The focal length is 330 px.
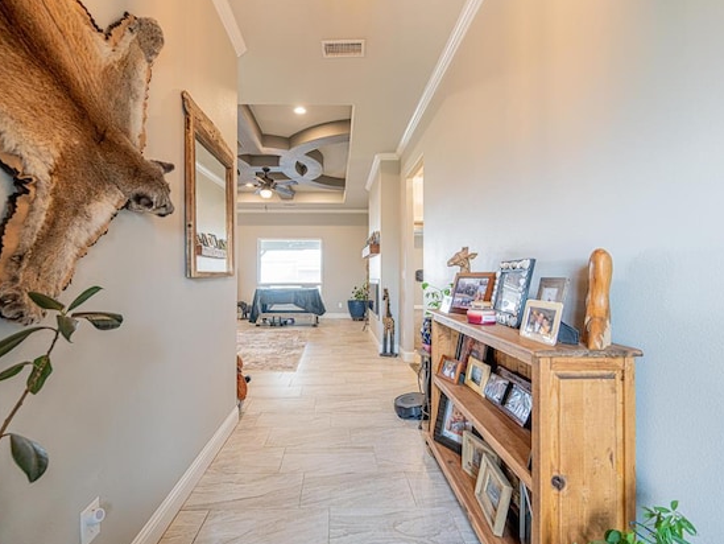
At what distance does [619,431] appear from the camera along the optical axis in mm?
1003

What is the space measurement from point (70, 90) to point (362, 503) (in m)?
1.93

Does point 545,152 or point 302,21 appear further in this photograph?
point 302,21

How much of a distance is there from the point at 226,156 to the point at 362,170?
3.50 m

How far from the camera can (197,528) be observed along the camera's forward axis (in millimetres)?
1385

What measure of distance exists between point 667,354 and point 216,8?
2.74 meters

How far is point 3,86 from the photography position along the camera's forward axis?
2.07 ft

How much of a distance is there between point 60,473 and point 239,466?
45.1 inches

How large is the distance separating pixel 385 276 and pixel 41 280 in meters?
3.98

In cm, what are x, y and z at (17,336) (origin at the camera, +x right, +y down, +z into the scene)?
(-55, 10, 49)

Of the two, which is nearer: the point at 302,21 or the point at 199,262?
the point at 199,262

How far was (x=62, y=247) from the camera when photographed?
2.50 ft

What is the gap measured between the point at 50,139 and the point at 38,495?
35.7 inches

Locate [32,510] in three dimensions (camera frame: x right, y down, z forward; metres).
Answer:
(-0.84, 0.61, 0.77)

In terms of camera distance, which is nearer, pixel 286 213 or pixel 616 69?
pixel 616 69

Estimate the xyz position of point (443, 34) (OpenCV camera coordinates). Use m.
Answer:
(0.56, -1.67, 2.37)

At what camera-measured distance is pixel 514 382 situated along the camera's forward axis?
1491mm

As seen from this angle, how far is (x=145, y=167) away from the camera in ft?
3.22

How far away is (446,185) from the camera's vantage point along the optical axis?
8.79ft

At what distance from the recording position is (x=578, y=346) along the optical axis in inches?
41.0

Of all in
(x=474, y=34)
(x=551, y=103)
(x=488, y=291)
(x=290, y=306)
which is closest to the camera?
(x=551, y=103)

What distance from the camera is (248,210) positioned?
319 inches

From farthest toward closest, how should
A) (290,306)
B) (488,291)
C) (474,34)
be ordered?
(290,306) → (474,34) → (488,291)
